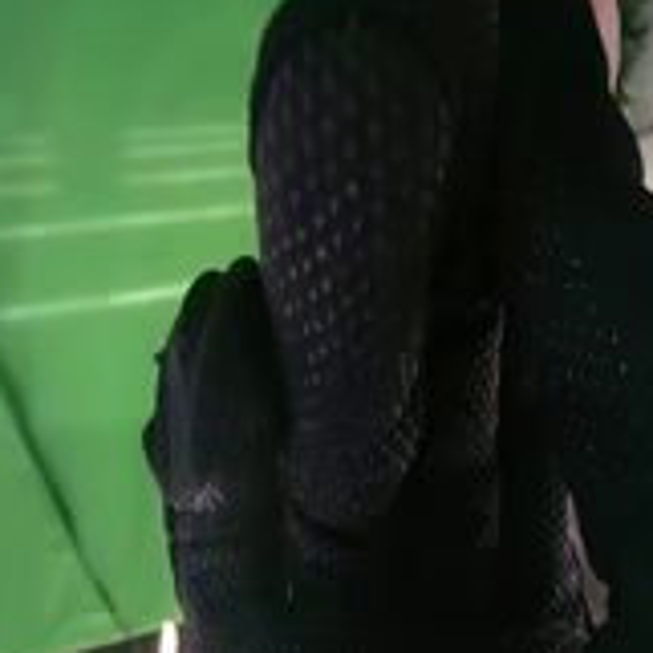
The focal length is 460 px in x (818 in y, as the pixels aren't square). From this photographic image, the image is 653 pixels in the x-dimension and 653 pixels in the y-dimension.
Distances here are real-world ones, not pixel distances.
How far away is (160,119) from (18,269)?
37.2 centimetres

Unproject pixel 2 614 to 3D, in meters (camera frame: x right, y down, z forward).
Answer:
(-0.817, 0.412, 1.232)

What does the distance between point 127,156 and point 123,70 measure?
0.106m

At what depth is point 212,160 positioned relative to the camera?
1157mm

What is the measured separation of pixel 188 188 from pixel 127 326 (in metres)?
0.249

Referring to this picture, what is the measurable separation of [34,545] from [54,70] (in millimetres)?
666

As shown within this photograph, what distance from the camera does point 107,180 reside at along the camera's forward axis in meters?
1.119

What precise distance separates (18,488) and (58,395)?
16.6 cm

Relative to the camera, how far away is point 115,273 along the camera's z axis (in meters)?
1.162

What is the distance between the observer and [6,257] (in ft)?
3.626

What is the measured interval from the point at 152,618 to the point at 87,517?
248 mm

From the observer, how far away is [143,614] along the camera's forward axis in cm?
134.7

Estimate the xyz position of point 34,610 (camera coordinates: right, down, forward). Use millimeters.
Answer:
(-756, 418, 1258)

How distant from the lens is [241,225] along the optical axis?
3.923ft

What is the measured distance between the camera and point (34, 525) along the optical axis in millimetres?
1222

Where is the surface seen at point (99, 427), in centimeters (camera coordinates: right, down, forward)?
(-57.4, 14.6, 122.4)

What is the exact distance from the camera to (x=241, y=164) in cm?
117.0

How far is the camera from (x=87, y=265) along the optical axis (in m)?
1.147
